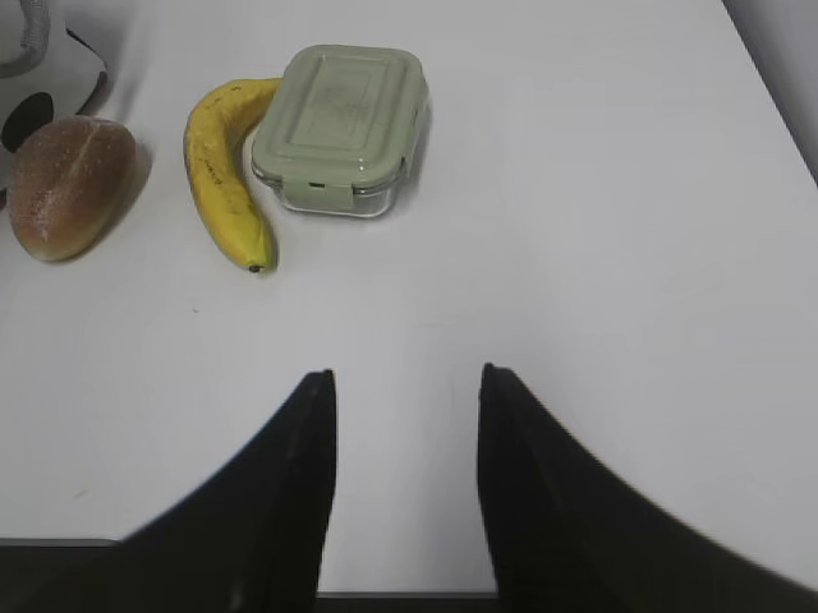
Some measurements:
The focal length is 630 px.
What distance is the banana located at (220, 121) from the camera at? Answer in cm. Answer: 43.9 centimeters, roughly.
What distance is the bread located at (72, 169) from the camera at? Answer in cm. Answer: 40.0 centimeters, roughly.
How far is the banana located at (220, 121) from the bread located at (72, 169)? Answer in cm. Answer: Around 9.9 centimeters.
